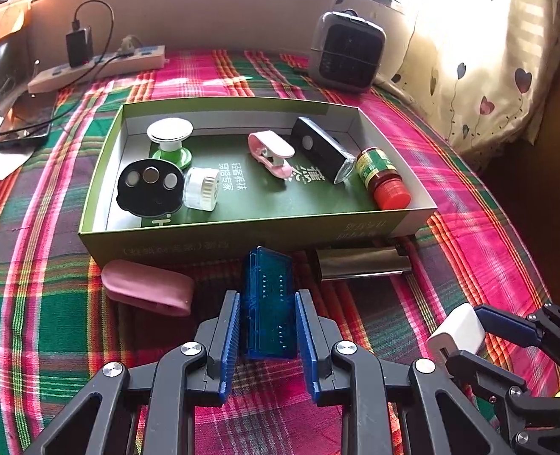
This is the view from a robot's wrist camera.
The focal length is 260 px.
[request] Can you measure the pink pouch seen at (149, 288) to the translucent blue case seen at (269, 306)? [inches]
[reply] 2.3 in
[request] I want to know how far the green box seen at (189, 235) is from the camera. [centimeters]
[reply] 12.6 cm
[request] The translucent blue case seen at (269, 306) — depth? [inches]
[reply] 4.5 in
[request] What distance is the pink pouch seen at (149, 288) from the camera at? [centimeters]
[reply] 11.1 cm
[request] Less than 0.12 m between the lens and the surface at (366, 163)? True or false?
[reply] False
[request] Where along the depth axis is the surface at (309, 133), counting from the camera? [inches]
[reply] 8.7 in
